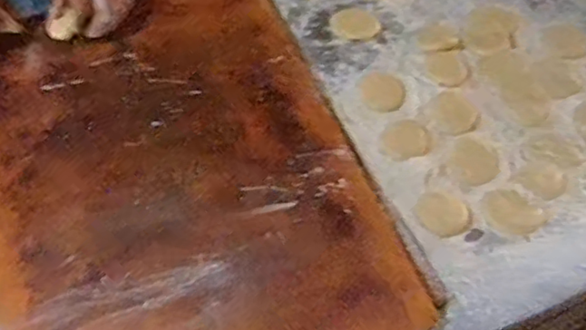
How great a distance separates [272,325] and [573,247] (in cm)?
34.0

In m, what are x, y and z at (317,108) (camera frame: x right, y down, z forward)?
(0.032, -0.072, 0.748)

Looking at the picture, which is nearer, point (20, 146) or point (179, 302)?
point (179, 302)

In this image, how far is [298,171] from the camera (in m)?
0.689

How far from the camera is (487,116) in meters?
0.744

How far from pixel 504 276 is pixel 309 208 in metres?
0.223

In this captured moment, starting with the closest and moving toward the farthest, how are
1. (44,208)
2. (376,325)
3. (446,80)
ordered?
1. (376,325)
2. (44,208)
3. (446,80)

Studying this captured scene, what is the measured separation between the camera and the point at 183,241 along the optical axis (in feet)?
2.134

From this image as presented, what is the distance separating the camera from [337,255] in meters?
0.639

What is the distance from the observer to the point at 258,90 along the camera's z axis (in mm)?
755

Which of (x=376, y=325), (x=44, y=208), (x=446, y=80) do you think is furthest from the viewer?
(x=446, y=80)

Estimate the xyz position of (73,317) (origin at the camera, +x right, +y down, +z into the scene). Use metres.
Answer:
(-0.224, 0.157, 0.604)

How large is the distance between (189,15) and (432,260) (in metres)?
0.468

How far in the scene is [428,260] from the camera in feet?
2.120

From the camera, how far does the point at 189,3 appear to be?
2.754 feet

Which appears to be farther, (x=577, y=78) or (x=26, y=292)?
(x=577, y=78)

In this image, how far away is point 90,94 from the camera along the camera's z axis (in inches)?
30.35

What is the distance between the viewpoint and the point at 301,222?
0.658 metres

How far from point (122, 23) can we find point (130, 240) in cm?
31.4

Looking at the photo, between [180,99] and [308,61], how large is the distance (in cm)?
18.8

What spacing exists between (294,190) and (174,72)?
0.240 meters

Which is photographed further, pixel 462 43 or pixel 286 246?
pixel 462 43

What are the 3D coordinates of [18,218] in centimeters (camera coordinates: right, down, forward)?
(-31.0, 6.0, 66.7)
